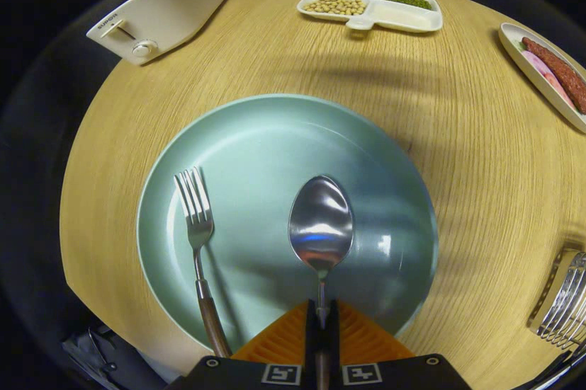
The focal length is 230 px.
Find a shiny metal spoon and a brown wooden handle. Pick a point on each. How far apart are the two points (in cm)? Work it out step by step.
Shiny metal spoon: pixel (322, 214), depth ≈ 15.0 cm
Brown wooden handle: pixel (205, 302), depth ≈ 13.8 cm
Gap across the image ≈ 11.0 cm
Depth gap = 15.0 - 13.8 = 1.2 cm
Straight-line distance = √(gap across the image² + depth gap²) = √(11.0² + 1.2²) = 11.1 cm
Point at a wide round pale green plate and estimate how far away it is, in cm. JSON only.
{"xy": [275, 139], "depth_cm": 16.3}
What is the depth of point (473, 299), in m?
0.150
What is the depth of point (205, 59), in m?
0.197
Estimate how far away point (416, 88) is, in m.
0.161
